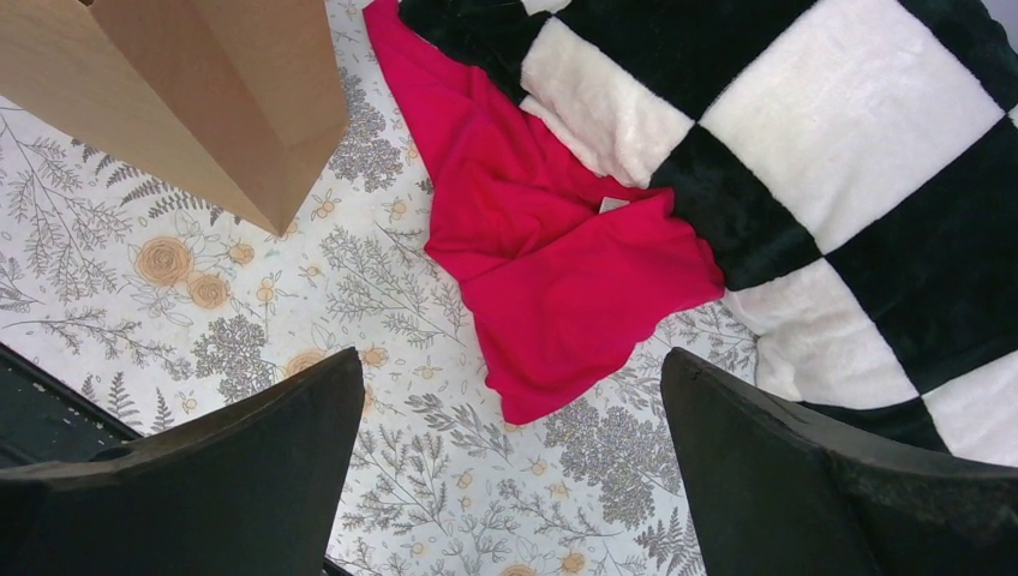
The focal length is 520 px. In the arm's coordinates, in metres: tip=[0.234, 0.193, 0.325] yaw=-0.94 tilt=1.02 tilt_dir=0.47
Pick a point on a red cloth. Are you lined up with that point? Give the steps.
Red cloth: at (574, 276)
Going straight down, the gripper lands at: (426, 358)
Offset right in the image ≈ 0.128 m
Offset up in the image ≈ 0.072 m
Image right, in the arm's axes = (cos(yaw), sin(yaw)) = (cos(-0.94), sin(-0.94)) = (0.590, -0.808)
Image up, in the arm's axes = (-sin(yaw), cos(yaw)) = (0.808, 0.590)
Move = offset right * image right + offset up * image up = 0.128 * (0.590, -0.808) + 0.072 * (0.808, 0.590) = (0.134, -0.061) m
Goal = tip + move = (0.234, 0.193) + (0.134, -0.061) = (0.368, 0.132) m
Length of the move = sqrt(0.134^2 + (-0.061)^2) = 0.147 m
Lined up (within 0.02 m)? 0.147 >= 0.02, so no
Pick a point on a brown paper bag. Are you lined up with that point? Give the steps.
Brown paper bag: at (192, 84)
Going straight down, the gripper lands at: (426, 358)
Offset right in the image ≈ -0.121 m
Offset up in the image ≈ 0.118 m
Image right, in the arm's axes = (cos(yaw), sin(yaw)) = (cos(-0.94), sin(-0.94)) = (0.590, -0.808)
Image up, in the arm's axes = (-sin(yaw), cos(yaw)) = (0.808, 0.590)
Move = offset right * image right + offset up * image up = -0.121 * (0.590, -0.808) + 0.118 * (0.808, 0.590) = (0.024, 0.167) m
Goal = tip + move = (0.234, 0.193) + (0.024, 0.167) = (0.258, 0.360) m
Length of the move = sqrt(0.024^2 + 0.167^2) = 0.169 m
Lined up (within 0.02 m)? 0.169 >= 0.02, so no
